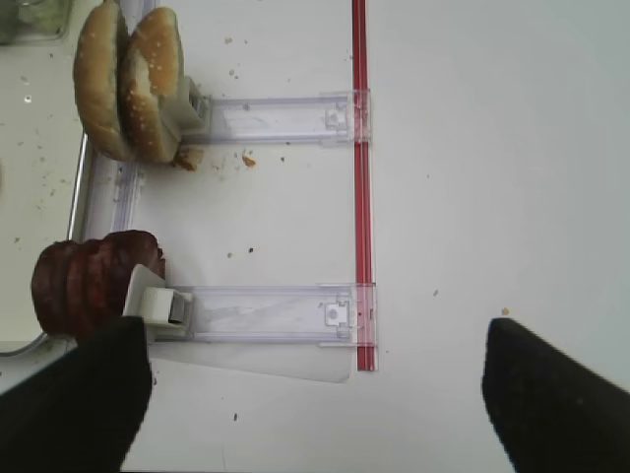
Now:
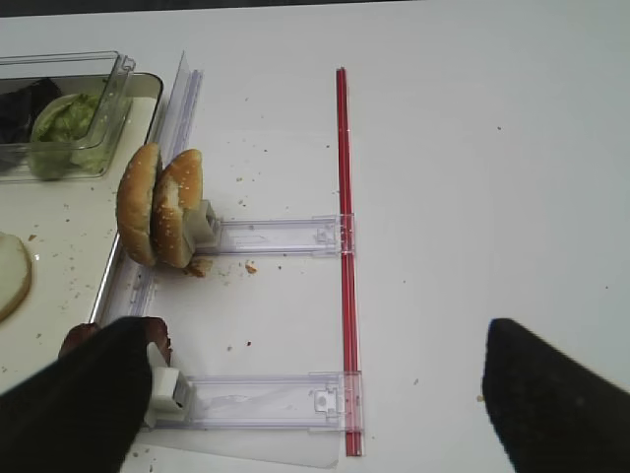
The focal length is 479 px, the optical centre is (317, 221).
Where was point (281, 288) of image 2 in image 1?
[284, 184]
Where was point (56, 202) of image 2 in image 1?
[11, 74]
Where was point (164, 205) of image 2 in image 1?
[134, 91]
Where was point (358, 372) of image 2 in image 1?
[373, 284]
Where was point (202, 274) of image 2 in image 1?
[192, 167]
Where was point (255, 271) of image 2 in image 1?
[254, 163]
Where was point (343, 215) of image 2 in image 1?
[357, 91]
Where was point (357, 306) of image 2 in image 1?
[373, 207]
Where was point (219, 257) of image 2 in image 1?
[210, 146]
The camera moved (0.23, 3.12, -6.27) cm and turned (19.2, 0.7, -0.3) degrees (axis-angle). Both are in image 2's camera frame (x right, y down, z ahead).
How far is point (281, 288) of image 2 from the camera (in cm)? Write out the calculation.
Match in image 1: (284, 184)
Lens distortion: small
With the camera's turn undone = (284, 184) rotated by (-19.2, -0.7, 0.3) degrees = (277, 347)
Parallax in y = 347 − 288 = 59 px
Pixels from centre = 347 − 221 = 126 px
Depth = (focal length × move down − pixels from centre × move ahead) ÷ parallax = (479 × 3.12 − 126 × (-6.27)) ÷ 59 = (1494.48 − (-790.02)) ÷ 59 = 2284.5 ÷ 59 = 38.7 cm
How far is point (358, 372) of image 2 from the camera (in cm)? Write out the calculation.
Match in image 1: (373, 284)
Lens distortion: small
With the camera's turn undone = (373, 284) rotated by (-19.2, -0.7, 0.3) degrees = (372, 462)
Parallax in y = 462 − 372 = 90 px
Pixels from centre = 462 − 221 = 241 px
Depth = (focal length × move down − pixels from centre × move ahead) ÷ parallax = (479 × 3.12 − 241 × (-6.27)) ÷ 90 = (1494.48 − (-1511.07)) ÷ 90 = 3005.55 ÷ 90 = 33.4 cm
